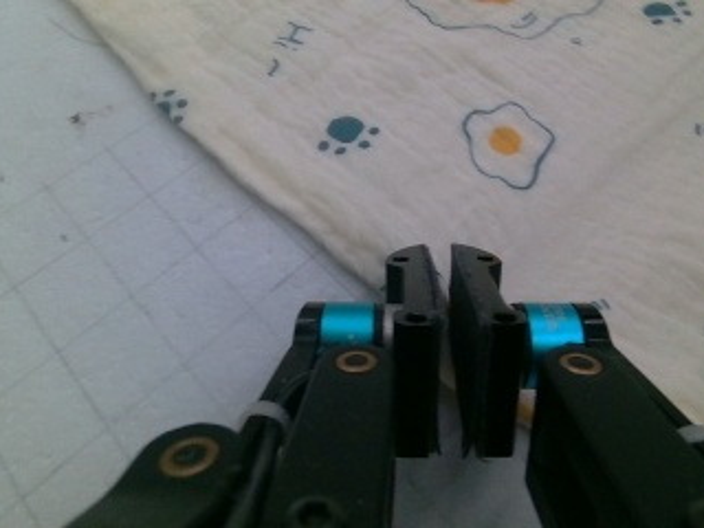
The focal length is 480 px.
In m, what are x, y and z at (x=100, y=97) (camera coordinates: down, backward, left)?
(-0.054, -0.161, 0.081)

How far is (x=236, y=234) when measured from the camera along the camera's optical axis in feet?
0.434

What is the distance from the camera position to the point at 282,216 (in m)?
0.134

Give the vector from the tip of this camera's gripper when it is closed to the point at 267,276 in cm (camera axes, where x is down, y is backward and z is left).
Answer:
(-0.4, -1.3, 4.1)

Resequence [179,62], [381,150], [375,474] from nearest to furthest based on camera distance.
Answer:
[375,474] → [381,150] → [179,62]

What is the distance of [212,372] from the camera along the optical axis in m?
0.115

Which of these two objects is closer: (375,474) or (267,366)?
(375,474)

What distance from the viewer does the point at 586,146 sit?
13.7cm

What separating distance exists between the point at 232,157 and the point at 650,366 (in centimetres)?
12.5

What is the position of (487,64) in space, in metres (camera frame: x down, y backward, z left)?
(-0.066, -0.155, -0.045)

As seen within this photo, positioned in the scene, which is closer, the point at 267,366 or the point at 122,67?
the point at 267,366

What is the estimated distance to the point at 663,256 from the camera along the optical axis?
11.8 centimetres

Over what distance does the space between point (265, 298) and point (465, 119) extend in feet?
0.265

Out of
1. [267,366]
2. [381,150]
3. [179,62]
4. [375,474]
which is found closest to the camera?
[375,474]

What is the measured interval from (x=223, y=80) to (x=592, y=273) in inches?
5.08

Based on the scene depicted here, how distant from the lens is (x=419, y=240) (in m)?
0.127

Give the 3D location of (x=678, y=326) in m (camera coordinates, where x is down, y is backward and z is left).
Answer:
(0.015, -0.110, -0.080)

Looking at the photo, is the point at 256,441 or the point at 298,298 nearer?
the point at 256,441

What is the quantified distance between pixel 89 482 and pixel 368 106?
0.402 feet

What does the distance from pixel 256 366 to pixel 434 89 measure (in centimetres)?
10.1

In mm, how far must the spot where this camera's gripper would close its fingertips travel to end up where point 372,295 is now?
16

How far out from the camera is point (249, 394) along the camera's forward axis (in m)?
0.112

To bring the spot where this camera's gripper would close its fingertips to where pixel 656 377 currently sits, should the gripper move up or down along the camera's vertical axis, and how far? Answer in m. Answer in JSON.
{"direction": "down", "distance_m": 0.019}

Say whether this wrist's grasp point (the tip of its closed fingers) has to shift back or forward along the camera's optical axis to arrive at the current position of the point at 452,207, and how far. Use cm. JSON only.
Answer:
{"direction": "forward", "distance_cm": 1.8}

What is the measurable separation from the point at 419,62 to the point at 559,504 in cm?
13.8

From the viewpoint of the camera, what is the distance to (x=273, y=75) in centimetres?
16.0

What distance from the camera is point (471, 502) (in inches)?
3.82
